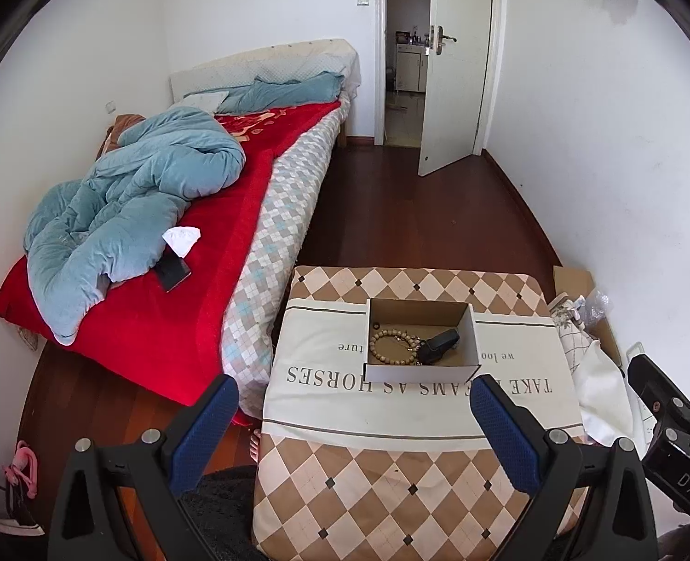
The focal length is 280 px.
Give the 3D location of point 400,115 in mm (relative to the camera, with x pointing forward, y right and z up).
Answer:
(2905, 646, 1967)

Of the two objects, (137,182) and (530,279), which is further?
(137,182)

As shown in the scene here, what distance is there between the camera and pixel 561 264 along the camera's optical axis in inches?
43.80

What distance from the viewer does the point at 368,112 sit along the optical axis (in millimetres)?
1999

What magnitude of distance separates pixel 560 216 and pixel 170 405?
193.8cm

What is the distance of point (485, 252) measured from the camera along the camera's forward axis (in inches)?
50.93

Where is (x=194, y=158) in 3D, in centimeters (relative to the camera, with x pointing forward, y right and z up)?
(67.6, -43.3, 35.4)

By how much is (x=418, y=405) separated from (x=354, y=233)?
1085 millimetres

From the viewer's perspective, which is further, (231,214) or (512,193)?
(512,193)

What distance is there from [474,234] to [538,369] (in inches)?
43.36

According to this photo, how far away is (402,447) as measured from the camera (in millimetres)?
364

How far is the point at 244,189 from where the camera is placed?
0.764 metres

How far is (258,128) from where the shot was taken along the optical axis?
50.66 inches

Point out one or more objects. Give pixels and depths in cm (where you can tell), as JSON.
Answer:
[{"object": "small dark ring", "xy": [376, 325]}, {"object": "small open cardboard box", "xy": [422, 373], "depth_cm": 40.2}, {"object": "wooden bead bracelet", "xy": [392, 347]}, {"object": "phone", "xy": [172, 270], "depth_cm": 56.0}]

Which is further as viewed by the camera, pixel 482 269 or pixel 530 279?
pixel 482 269

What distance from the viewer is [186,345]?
1.538ft

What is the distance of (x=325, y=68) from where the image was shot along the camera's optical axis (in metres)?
1.626

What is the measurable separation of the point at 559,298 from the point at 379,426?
86.3cm
